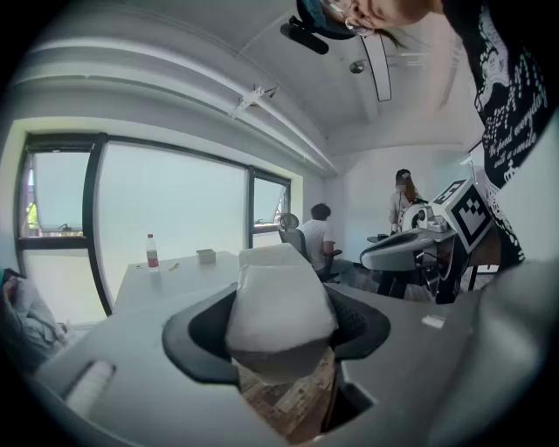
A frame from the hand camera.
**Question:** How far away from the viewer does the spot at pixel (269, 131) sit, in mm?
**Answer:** About 1197 mm from the camera.

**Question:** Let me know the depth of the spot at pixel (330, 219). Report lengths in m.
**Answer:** 2.865 m.

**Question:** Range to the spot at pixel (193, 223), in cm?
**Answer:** Somewhere near 122.9 cm.

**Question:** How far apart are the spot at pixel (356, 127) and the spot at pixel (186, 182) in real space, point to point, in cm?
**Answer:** Roughly 333.7 cm.

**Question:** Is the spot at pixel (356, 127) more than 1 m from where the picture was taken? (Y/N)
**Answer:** Y

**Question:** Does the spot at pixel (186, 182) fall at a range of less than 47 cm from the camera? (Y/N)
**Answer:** N

